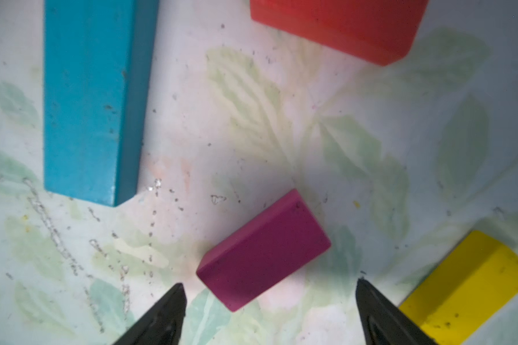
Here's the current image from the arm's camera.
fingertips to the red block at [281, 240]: 2.6 centimetres
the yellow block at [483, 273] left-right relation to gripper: right
